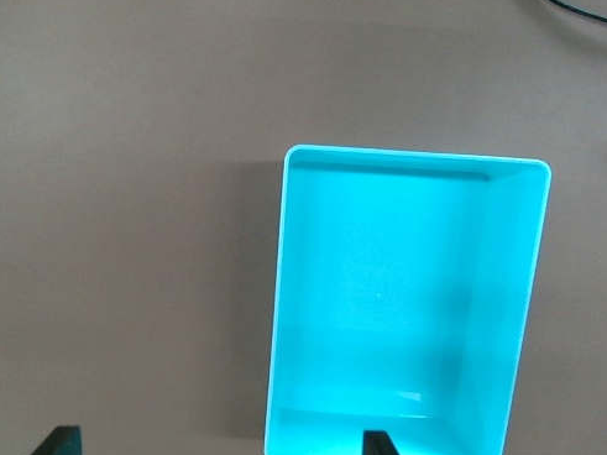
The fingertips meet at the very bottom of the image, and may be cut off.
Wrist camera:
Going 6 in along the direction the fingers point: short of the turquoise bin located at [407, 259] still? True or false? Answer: true
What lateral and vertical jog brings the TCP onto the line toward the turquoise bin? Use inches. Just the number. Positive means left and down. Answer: -7.3, -0.8
